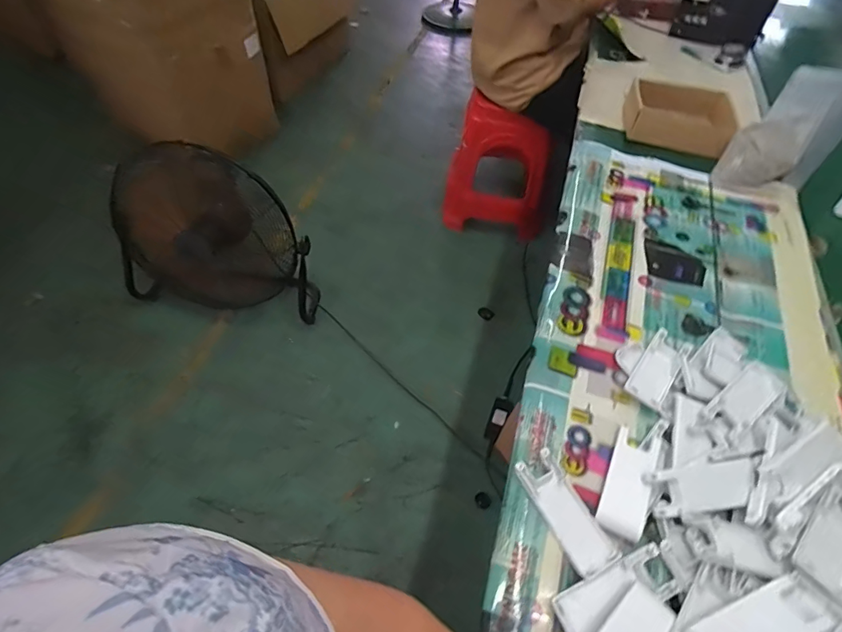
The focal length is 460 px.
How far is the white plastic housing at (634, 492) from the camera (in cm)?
42.6
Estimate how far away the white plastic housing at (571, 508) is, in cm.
41.1
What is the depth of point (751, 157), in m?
0.67
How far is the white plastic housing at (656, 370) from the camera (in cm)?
50.2
